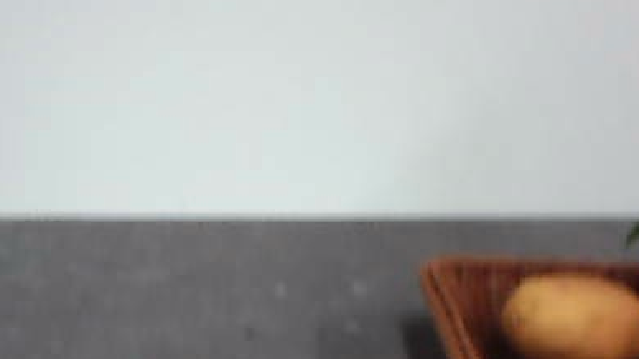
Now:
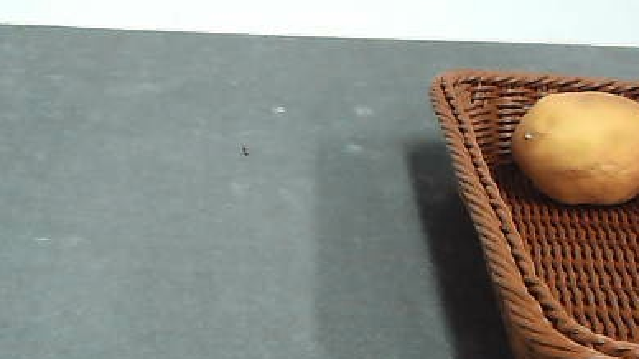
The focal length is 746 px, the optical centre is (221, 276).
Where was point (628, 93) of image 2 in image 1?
[604, 275]
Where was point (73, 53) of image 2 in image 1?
[87, 243]
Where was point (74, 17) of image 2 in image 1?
[88, 209]
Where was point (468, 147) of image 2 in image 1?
[457, 331]
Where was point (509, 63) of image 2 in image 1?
[494, 239]
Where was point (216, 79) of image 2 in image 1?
[220, 264]
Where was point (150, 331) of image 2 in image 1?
out of view
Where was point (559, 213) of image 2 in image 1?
out of view
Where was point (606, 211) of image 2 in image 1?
out of view
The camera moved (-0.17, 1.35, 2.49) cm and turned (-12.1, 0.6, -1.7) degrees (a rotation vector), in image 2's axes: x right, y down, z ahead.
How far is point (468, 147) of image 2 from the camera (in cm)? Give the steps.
Same point in image 1: (457, 331)
Lens distortion: small
Without the rotation = (457, 331) rotated by (12.1, -0.6, 1.7) degrees = (450, 180)
Shift in y = 180 − 147 = 33 px
Pixels from centre = 180 − 276 = -96 px
Depth = (focal length × move down − pixels from centre × move ahead) / shift = (746 × 1.35 − (-96) × 2.49) / 33 = (1007.1 − (-239.04)) / 33 = 1246.14 / 33 = 37.8 cm
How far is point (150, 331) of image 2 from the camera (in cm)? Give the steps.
Same point in image 1: out of view, so can't triangulate
Estimated depth ≈ 33.5 cm
